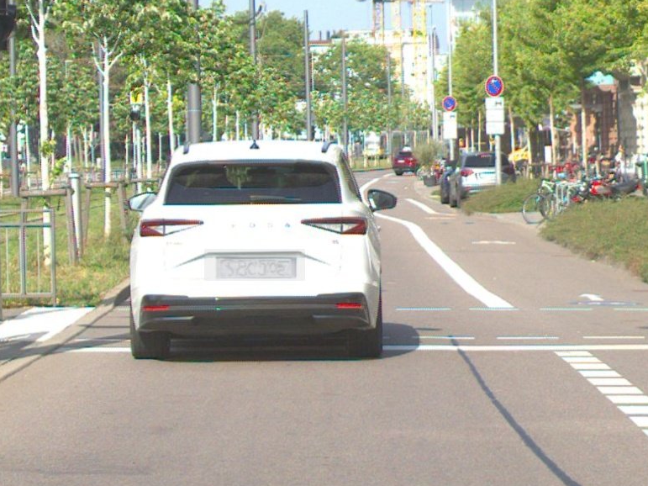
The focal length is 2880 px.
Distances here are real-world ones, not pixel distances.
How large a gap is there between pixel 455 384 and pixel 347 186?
2.10 m

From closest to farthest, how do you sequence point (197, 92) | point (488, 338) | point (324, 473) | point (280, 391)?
point (324, 473) < point (280, 391) < point (488, 338) < point (197, 92)

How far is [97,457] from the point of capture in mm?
13997

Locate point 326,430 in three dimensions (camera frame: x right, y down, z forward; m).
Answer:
(0.01, 0.98, 15.23)

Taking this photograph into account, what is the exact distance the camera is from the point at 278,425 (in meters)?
15.5

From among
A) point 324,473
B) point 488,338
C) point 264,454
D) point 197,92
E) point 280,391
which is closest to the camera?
point 324,473

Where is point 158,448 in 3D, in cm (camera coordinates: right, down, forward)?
(-82, 101, 1433)

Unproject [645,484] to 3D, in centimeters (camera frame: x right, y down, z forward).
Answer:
(143, 107, 1279)

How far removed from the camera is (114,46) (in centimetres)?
4543

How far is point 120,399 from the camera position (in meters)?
17.3

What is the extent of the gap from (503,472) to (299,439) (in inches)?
75.8

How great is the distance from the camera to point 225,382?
1847 centimetres

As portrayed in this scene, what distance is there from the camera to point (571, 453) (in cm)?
1413

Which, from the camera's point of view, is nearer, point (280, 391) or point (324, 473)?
point (324, 473)

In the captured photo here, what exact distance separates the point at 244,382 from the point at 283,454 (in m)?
4.42

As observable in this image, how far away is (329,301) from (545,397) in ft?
9.05

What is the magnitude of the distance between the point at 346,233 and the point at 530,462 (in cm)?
611

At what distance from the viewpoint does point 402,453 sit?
46.0 feet

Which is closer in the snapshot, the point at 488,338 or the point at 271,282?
the point at 271,282

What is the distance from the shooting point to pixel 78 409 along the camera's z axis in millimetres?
16572

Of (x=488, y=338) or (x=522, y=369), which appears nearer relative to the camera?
(x=522, y=369)

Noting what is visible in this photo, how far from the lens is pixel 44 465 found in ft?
44.5

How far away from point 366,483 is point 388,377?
5.84m
